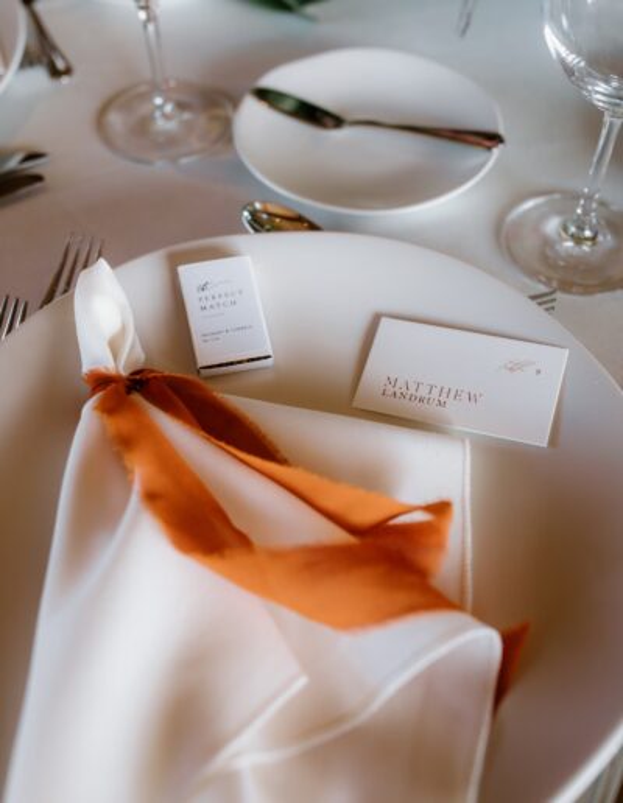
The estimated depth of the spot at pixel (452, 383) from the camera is 56.3 cm.
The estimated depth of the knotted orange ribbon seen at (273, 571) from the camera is 48.2 cm.
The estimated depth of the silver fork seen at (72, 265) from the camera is 66.0 cm.
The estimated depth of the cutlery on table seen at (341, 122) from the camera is 72.1 cm.
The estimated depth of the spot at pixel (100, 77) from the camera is 78.6 cm.
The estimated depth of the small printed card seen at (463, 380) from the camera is 56.3 cm.
